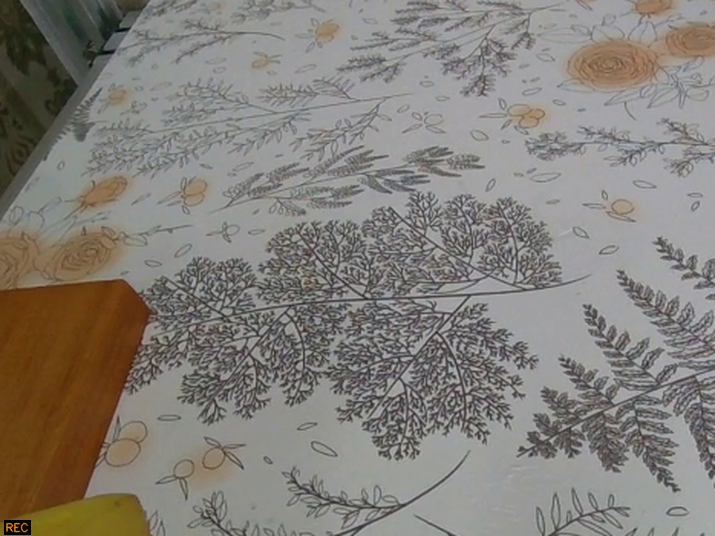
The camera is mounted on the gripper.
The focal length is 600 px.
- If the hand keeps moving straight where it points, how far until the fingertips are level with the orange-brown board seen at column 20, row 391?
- Close to 8.1 centimeters.
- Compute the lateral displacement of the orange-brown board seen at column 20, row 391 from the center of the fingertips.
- Maybe 12.8 centimeters left.
